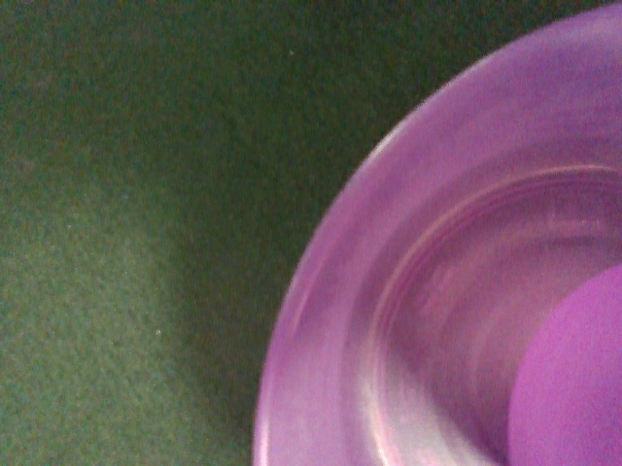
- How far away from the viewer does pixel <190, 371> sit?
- 12.1 centimetres
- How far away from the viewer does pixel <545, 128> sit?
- 10.2 centimetres
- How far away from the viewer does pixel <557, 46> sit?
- 7.7 centimetres
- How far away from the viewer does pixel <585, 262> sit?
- 11.8 centimetres
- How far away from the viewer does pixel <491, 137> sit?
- 9.8 centimetres
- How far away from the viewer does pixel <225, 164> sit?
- 12.1 centimetres
